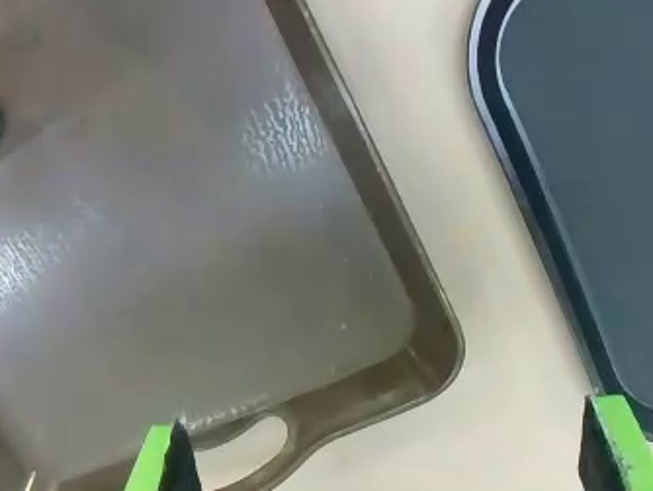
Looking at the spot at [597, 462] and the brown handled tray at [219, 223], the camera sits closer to the spot at [597, 462].
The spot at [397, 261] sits 33.4 cm from the camera.
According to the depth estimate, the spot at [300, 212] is 33.2 cm from the camera.
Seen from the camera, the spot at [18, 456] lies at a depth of 38.3 cm.
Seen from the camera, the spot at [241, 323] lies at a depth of 34.9 cm.
